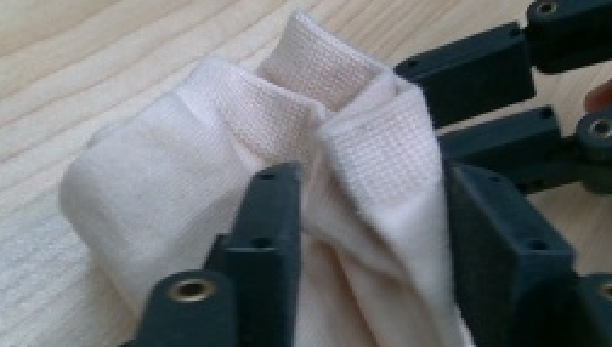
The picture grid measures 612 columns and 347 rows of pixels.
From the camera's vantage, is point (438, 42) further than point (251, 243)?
Yes

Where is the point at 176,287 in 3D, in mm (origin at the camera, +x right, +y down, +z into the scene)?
(-16, 14, 66)

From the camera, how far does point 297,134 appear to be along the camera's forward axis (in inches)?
4.06

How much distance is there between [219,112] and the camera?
10.4cm

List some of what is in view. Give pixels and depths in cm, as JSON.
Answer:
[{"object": "folded sock", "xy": [384, 163], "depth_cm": 9.0}]

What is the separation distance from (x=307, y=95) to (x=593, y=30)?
0.248ft

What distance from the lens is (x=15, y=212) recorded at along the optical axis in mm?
125

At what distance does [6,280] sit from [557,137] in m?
0.125

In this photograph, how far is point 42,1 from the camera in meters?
0.159

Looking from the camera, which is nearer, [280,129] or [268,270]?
[268,270]

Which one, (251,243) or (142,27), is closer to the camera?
(251,243)

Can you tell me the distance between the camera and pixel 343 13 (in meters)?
0.196

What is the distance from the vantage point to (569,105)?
0.677 ft

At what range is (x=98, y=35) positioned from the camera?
0.158m

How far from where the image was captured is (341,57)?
4.03 inches

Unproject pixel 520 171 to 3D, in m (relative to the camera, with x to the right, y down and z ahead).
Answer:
(0.049, -0.001, 0.119)

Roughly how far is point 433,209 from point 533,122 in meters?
0.042
